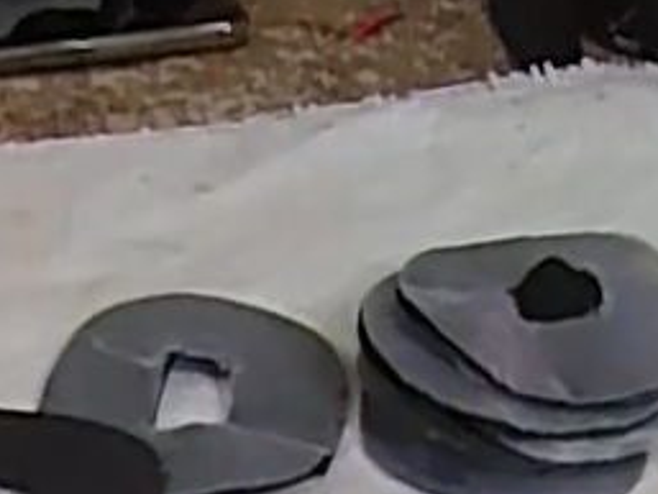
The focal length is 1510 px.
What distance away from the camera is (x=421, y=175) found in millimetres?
509

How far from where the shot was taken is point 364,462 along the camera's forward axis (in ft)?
1.280

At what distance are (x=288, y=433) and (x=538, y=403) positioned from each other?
65 millimetres

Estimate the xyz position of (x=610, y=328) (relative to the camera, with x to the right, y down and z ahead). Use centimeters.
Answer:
(7.7, 2.3, 41.1)

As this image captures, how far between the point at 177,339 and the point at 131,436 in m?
0.038

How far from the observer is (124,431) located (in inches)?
15.47

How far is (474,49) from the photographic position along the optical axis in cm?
61.2

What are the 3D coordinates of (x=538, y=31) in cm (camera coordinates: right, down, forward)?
(8.7, -9.0, 62.6)

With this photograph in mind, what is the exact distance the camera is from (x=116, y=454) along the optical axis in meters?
0.386

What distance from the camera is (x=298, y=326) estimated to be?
0.429 m

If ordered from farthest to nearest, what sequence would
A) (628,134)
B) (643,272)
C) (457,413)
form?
(628,134), (643,272), (457,413)

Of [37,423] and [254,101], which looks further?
[254,101]

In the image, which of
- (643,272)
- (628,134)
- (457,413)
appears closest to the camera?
(457,413)

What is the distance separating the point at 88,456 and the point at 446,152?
18.9cm

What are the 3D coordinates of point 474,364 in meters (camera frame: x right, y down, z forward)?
(0.037, 0.030, 0.384)

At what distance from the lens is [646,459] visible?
392 millimetres

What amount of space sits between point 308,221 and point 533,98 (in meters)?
0.112

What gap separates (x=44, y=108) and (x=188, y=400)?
0.167 meters

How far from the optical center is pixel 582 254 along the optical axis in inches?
17.27

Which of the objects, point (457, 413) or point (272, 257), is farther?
point (272, 257)

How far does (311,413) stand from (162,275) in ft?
0.251

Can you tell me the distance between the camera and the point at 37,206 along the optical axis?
483 mm
